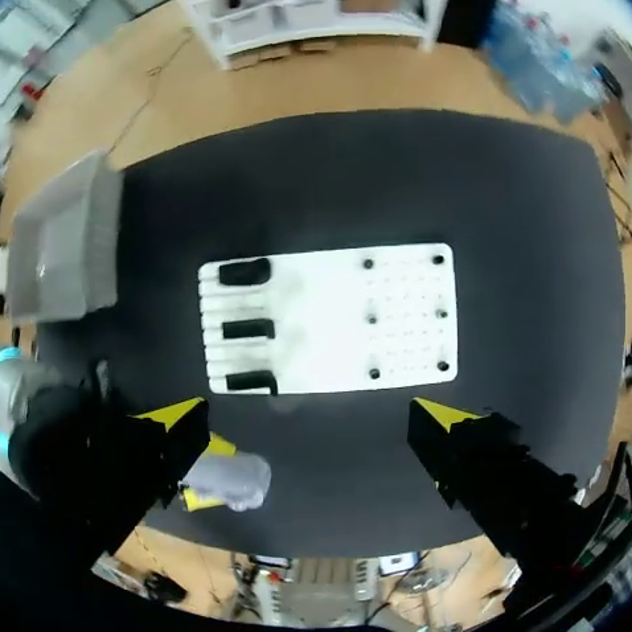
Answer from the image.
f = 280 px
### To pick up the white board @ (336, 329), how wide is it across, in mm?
158 mm or so.

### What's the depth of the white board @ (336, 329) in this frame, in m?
I'd say 0.305 m.

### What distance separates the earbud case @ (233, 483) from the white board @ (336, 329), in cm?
Looks like 20.7 cm.

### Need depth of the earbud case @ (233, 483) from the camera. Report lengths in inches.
The earbud case @ (233, 483) sits about 4.7 in away.

